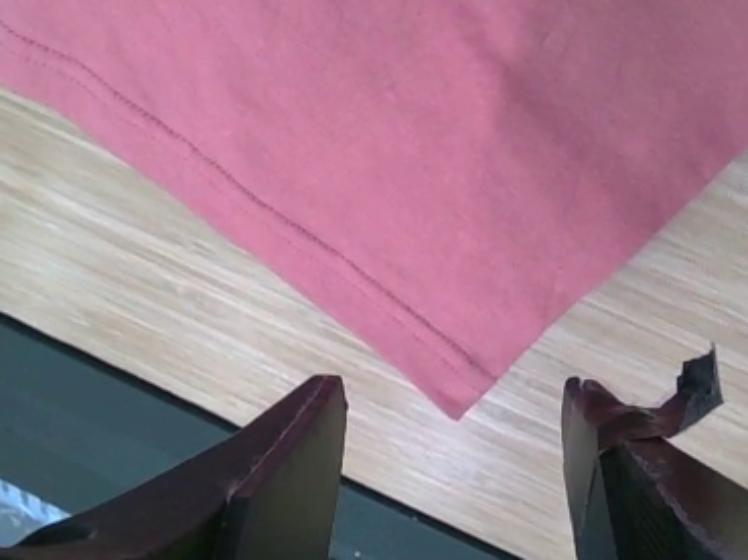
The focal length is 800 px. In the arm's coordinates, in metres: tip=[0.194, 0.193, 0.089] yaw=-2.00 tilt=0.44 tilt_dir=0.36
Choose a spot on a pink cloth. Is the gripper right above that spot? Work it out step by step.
Pink cloth: at (436, 53)
Spot straight below the gripper: (548, 212)
Offset right in the picture: about -0.030 m
Offset up in the picture: about 0.040 m
Picture right, in the arm's axes = (cos(yaw), sin(yaw)) = (cos(-2.00), sin(-2.00)) = (-0.416, -0.909)
Picture up, in the arm's axes = (-sin(yaw), cos(yaw)) = (0.909, -0.416)
Move = offset right * picture right + offset up * picture up = -0.030 * (-0.416, -0.909) + 0.040 * (0.909, -0.416) = (0.049, 0.011) m
Goal = tip + move = (0.194, 0.193) + (0.049, 0.011) = (0.243, 0.204) m
Length of the move = sqrt(0.049^2 + 0.011^2) = 0.050 m
Lined up (within 0.02 m)? 0.050 >= 0.02, so no
